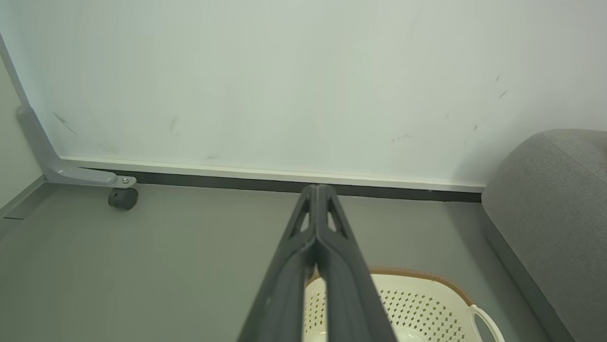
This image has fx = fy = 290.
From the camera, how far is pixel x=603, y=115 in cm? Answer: about 70.9 cm
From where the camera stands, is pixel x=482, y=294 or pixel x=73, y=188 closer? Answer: pixel x=482, y=294
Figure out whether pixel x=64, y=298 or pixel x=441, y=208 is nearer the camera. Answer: pixel x=64, y=298
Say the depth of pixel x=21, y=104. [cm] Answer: about 59.7 cm
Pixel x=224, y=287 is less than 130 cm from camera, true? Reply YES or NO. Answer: YES
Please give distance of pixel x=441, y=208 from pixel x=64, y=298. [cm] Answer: about 92.7 cm
